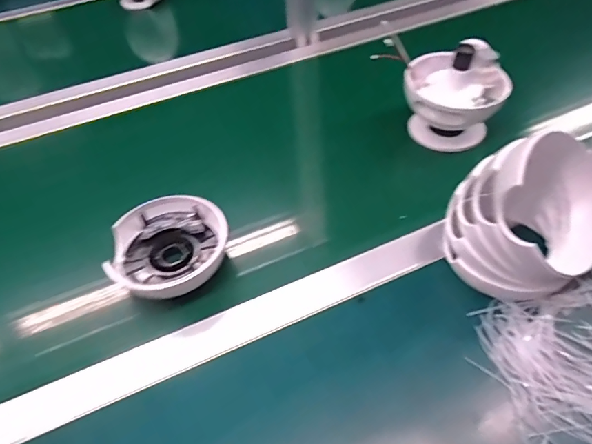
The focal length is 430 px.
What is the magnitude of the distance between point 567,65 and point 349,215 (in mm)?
543

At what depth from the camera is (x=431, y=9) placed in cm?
84.6

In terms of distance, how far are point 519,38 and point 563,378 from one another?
0.805 m

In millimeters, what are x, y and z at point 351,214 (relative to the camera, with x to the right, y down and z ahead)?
(130, -17, 1024)

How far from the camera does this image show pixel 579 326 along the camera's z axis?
1.227ft

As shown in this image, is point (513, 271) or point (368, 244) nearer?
point (513, 271)

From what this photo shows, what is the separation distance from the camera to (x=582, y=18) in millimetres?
833

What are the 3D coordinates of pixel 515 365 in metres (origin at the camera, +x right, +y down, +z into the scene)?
(0.177, 0.116, 0.352)

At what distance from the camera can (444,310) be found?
389 millimetres

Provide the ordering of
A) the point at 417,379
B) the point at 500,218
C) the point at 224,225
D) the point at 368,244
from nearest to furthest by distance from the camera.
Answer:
the point at 500,218
the point at 417,379
the point at 224,225
the point at 368,244

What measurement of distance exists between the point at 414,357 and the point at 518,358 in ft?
0.272

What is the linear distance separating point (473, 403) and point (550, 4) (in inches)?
33.02

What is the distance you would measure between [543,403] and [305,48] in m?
0.639

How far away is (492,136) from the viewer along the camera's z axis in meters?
1.007

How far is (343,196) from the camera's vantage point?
1011 millimetres

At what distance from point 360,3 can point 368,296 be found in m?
1.943

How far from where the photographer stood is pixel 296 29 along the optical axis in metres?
0.747

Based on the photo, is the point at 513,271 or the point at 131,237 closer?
the point at 513,271

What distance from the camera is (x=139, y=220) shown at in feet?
1.481

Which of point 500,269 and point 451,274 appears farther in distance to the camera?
point 451,274

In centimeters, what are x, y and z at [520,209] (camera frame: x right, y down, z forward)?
(23.1, -1.2, 44.9)

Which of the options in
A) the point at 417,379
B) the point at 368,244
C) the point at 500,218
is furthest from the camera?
the point at 368,244

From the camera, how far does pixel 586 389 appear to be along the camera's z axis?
0.339m
